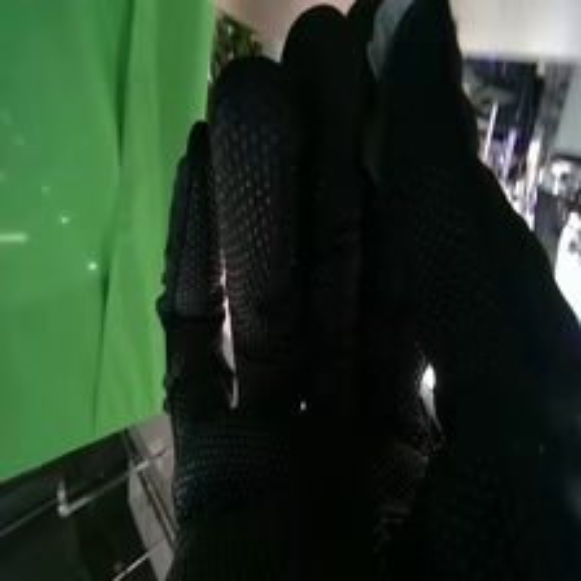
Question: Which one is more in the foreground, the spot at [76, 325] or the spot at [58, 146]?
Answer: the spot at [58, 146]

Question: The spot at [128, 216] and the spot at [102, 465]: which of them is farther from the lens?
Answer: the spot at [102, 465]

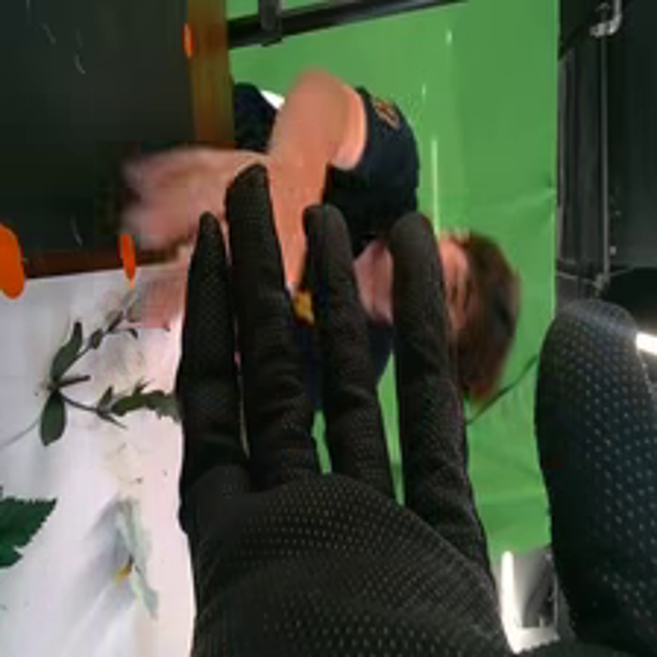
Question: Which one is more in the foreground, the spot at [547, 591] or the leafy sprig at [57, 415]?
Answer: the leafy sprig at [57, 415]

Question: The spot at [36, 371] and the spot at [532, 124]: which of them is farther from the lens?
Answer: the spot at [532, 124]

